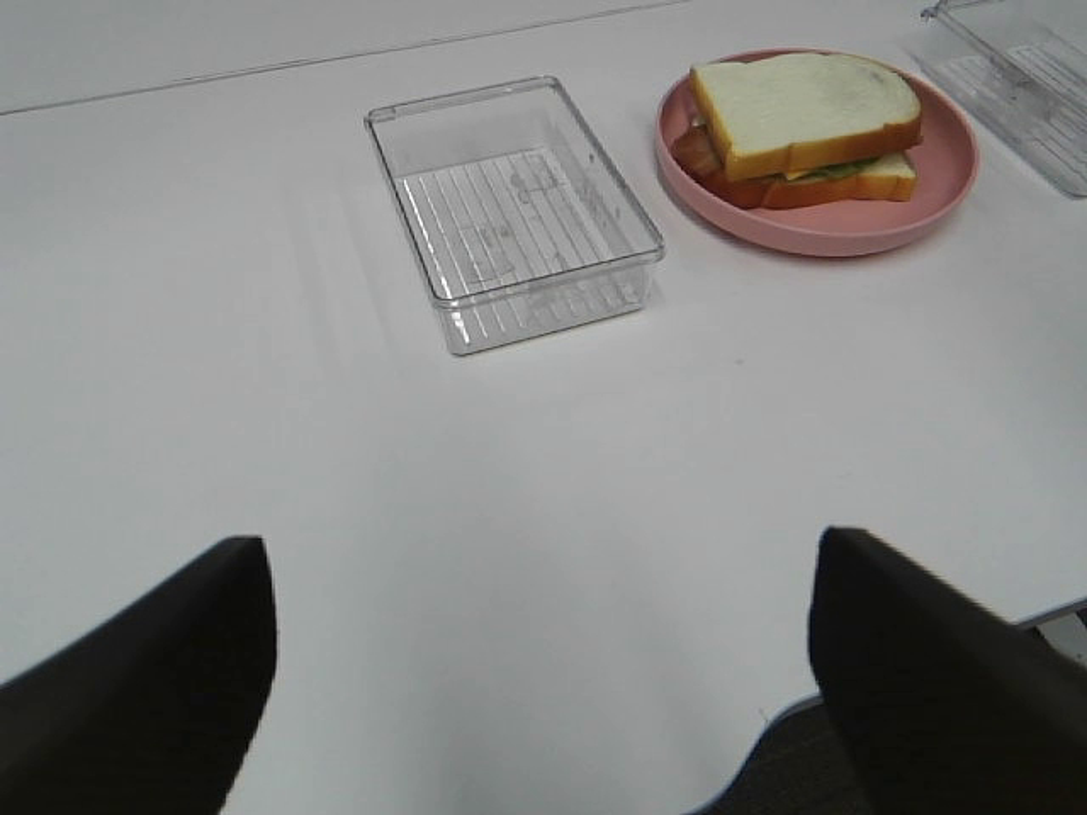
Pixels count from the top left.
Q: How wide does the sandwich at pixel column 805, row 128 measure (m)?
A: about 0.145 m
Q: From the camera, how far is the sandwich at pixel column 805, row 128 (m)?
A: about 0.529 m
